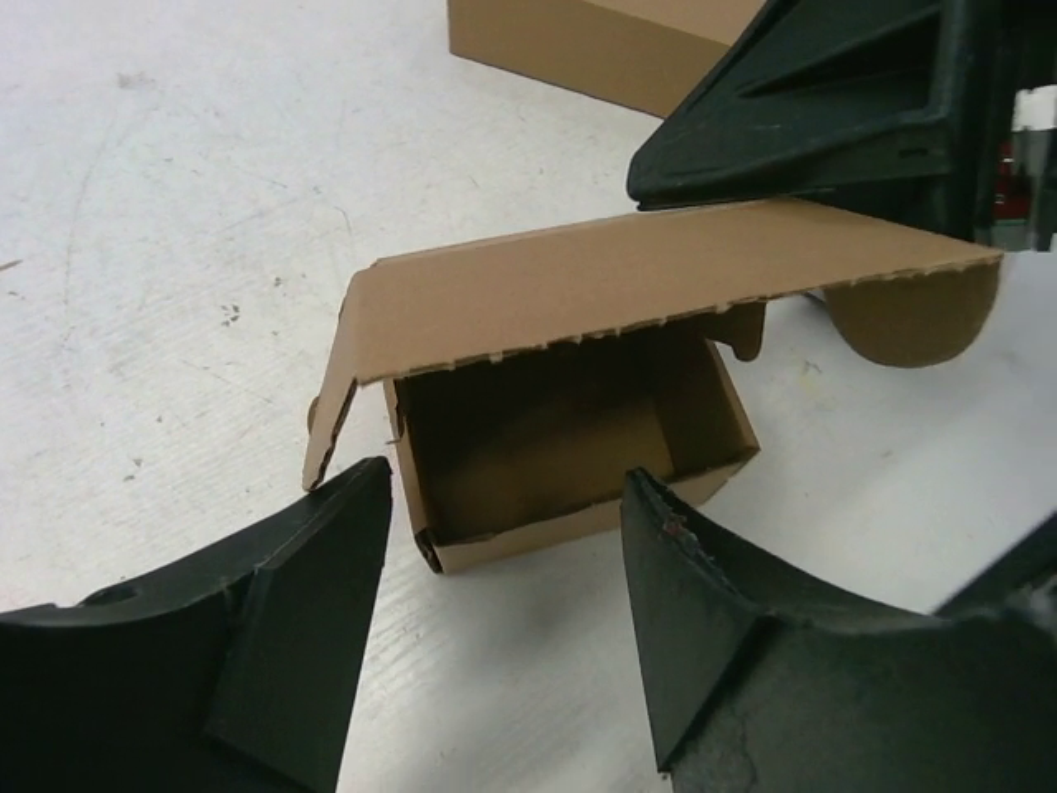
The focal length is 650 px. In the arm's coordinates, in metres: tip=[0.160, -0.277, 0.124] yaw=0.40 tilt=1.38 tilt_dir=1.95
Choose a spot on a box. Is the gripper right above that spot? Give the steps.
Box: at (545, 362)
Where the gripper would land: (503, 478)
Offset right in the picture ~ 0.019 m
Offset up in the picture ~ 0.098 m
Picture right, in the arm's axes = (cos(yaw), sin(yaw)) = (cos(0.40), sin(0.40)) = (0.921, 0.389)
Picture up, in the arm's axes = (-sin(yaw), cos(yaw)) = (-0.389, 0.921)
Move = offset right * picture right + offset up * picture up = 0.019 * (0.921, 0.389) + 0.098 * (-0.389, 0.921) = (-0.021, 0.098) m
Goal = tip + move = (0.160, -0.277) + (-0.021, 0.098) = (0.139, -0.179) m
Distance to move = sqrt((-0.021)**2 + 0.098**2) = 0.100 m
Lined up (within 0.02 m)? 0.100 >= 0.02, so no
